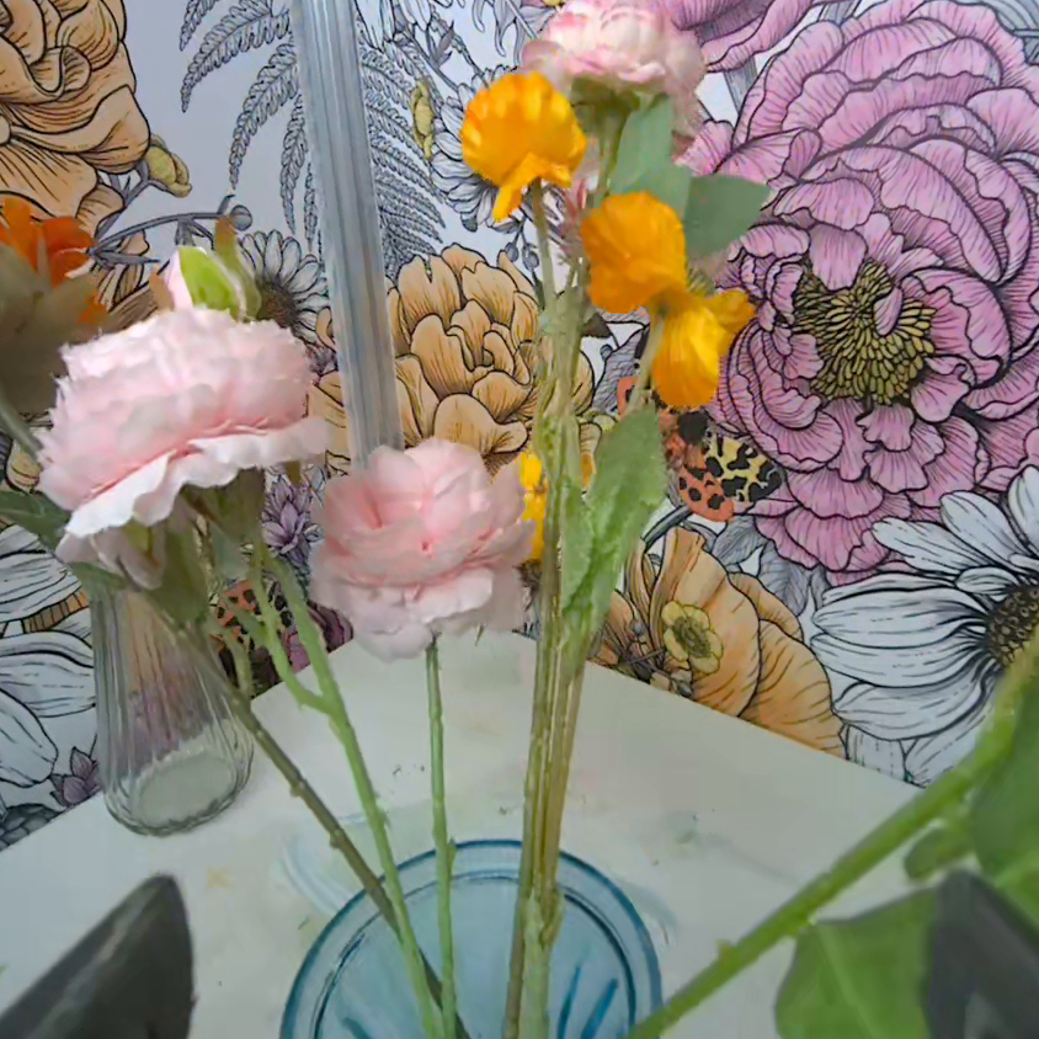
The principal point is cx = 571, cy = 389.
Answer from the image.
Find the pink carnation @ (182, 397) in the camera frame (x forward, y left, z up) and report its coordinates in cm. [19.8, 9.0, 1.2]
Hey, could you tell me where the vase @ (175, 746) sits relative to the gripper camera? Give me x, y, z in cm, with the axes defined as x forward, y left, z up. [59.1, 27.3, -19.9]
What translation vector, in cm, points from the camera to the pink flower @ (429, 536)? Axes: x forward, y left, z up. [25.0, 3.9, -2.5]
